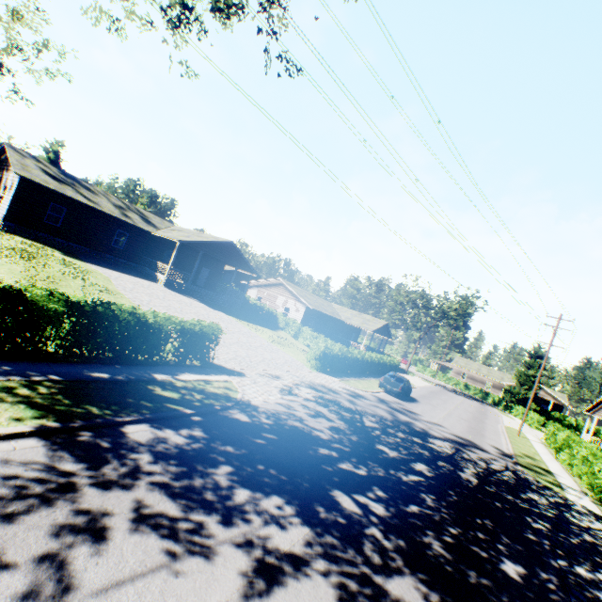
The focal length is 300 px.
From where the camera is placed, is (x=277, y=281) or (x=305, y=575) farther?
(x=277, y=281)

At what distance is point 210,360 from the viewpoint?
13.2 metres

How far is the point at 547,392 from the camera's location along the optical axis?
186 ft

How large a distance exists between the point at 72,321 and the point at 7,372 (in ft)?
6.64

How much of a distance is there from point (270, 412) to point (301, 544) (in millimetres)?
5635

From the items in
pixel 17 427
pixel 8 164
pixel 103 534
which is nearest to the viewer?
pixel 103 534

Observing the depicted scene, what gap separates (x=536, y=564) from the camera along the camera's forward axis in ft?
24.7

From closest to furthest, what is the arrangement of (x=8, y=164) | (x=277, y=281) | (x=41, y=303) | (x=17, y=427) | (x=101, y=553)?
(x=101, y=553), (x=17, y=427), (x=41, y=303), (x=8, y=164), (x=277, y=281)

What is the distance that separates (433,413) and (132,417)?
22.2 metres

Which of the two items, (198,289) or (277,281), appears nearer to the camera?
(198,289)

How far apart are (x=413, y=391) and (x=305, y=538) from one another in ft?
94.6

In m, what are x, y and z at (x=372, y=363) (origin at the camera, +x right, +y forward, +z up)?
(7.37, 30.81, -6.40)

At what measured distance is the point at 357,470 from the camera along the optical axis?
8953 millimetres

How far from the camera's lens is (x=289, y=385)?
50.1ft

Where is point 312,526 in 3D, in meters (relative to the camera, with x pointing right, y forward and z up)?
(0.23, 5.93, -4.44)

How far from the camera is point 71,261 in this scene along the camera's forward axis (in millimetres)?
19641

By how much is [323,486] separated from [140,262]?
94.4ft

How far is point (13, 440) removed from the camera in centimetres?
526

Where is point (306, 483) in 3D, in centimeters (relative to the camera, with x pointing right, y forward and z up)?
(13, 728, -443)

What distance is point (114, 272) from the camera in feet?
77.6

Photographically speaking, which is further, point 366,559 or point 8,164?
point 8,164

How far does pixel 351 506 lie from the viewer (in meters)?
7.06

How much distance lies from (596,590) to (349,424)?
7768 millimetres
